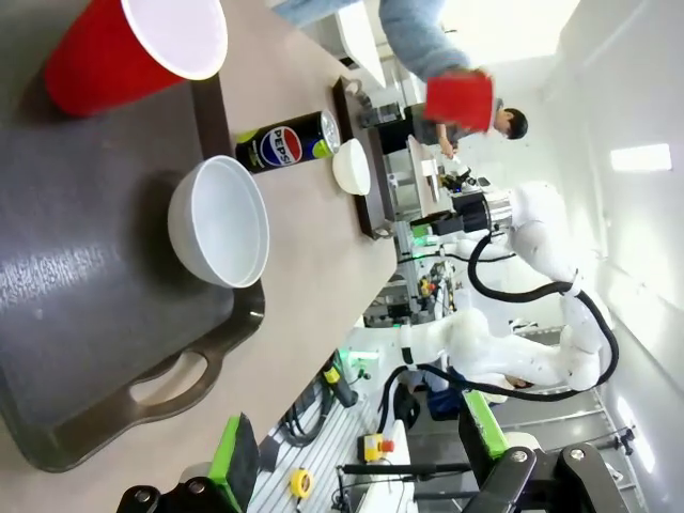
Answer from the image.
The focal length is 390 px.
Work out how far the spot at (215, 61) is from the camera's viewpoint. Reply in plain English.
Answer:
About 21.9 centimeters from the camera.
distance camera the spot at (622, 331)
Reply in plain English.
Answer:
I'd say 332.2 centimeters.
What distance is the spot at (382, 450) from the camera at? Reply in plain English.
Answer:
The depth is 111.2 centimeters.
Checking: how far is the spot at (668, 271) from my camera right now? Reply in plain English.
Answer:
Around 238.9 centimeters.
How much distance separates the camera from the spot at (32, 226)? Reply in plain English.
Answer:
Maybe 19.5 centimeters.
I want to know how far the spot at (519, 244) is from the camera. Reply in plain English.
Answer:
It's roughly 72.4 centimeters from the lens.
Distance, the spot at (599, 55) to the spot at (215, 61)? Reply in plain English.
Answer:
approx 427.4 centimeters
